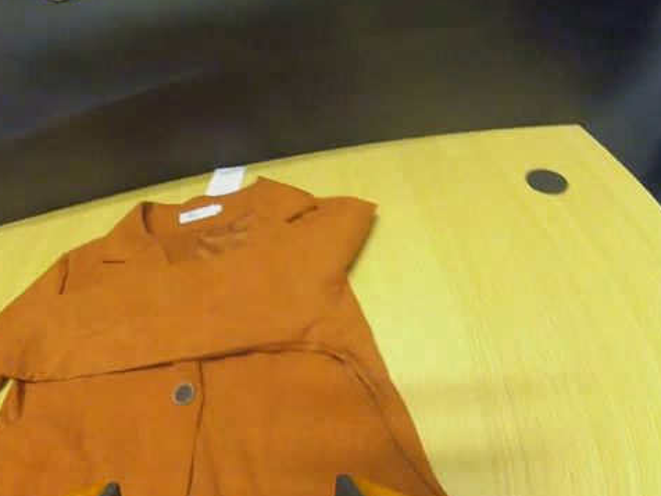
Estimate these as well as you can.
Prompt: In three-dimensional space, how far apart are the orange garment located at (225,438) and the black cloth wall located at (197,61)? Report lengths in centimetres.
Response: I'd say 45.5 cm.

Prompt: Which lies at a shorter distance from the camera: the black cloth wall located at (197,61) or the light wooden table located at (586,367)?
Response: Should be the light wooden table.

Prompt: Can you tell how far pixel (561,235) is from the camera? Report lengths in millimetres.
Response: I'd estimate 450 mm.

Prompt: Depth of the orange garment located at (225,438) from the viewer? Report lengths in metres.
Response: The camera is 0.306 m from the orange garment located at (225,438).

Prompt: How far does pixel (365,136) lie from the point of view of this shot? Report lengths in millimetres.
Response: 623 mm or so.

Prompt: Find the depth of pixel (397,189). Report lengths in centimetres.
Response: Close to 55.4 cm.

